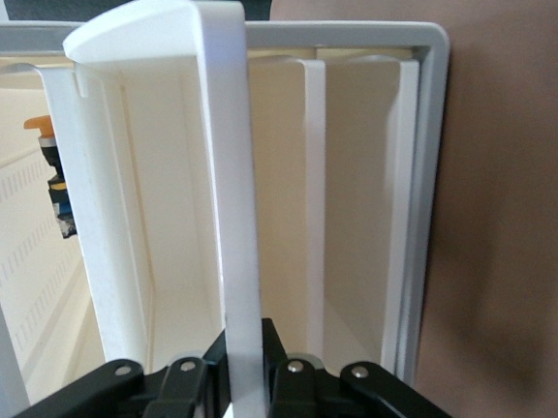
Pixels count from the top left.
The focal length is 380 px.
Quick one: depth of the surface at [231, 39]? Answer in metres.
0.109 m
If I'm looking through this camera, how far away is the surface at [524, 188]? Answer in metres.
0.190 m
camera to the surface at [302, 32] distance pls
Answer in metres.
0.200 m
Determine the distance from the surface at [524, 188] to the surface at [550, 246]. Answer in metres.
0.031 m
